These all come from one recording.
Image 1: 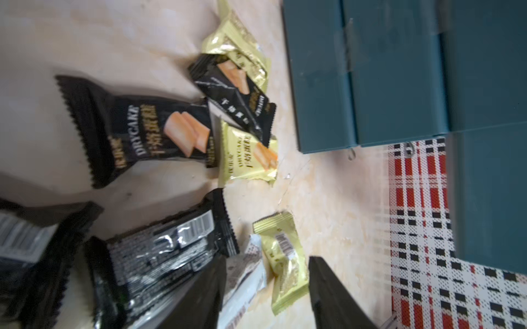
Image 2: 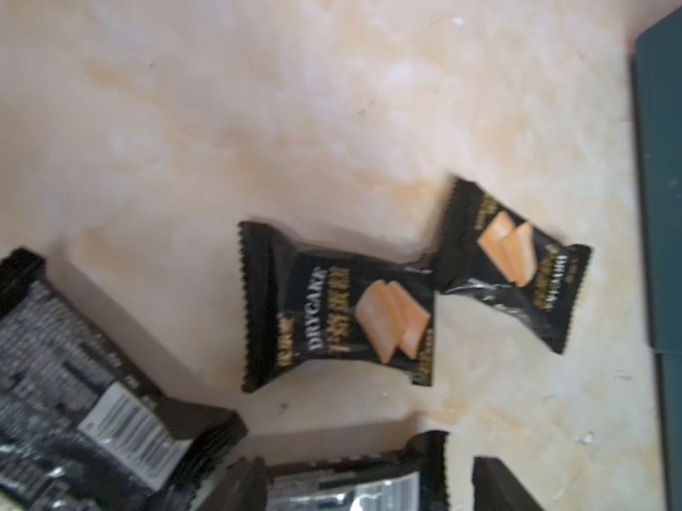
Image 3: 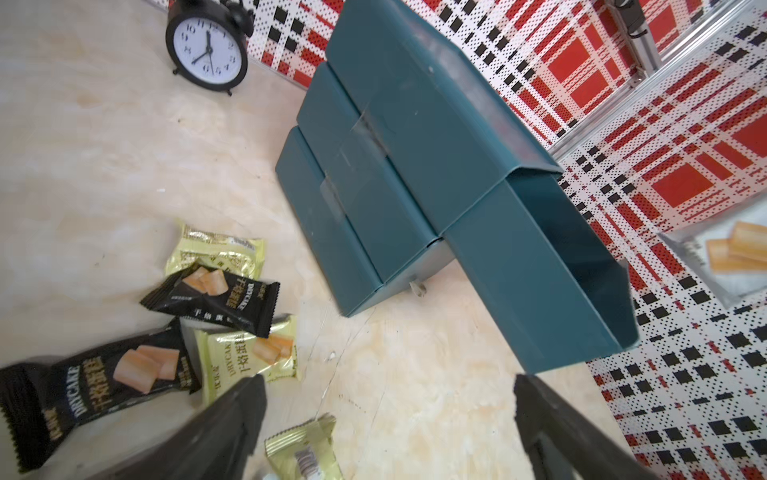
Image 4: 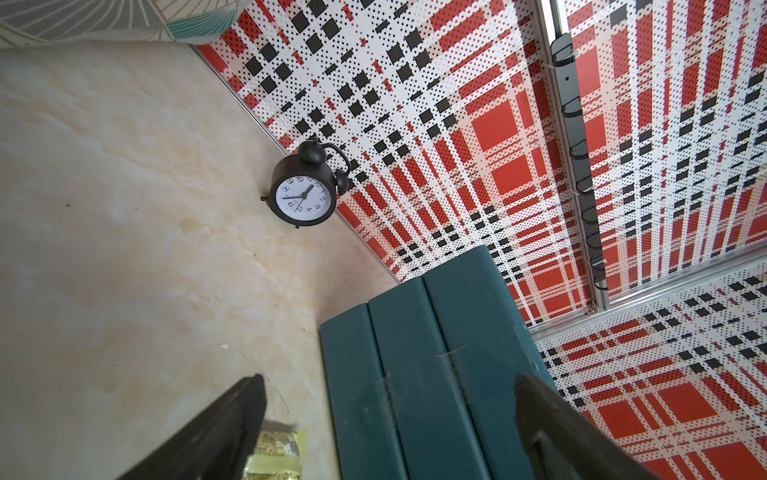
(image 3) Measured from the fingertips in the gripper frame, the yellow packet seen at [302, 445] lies 65 mm to the left, 137 mm down and 54 mm forward.
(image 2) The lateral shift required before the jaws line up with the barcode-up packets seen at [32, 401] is 86 mm to the left.
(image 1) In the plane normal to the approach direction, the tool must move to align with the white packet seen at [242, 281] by 18 mm to the left and 51 mm down.
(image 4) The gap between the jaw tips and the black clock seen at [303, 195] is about 306 mm.
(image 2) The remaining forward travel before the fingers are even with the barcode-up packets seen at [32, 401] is 8 mm.
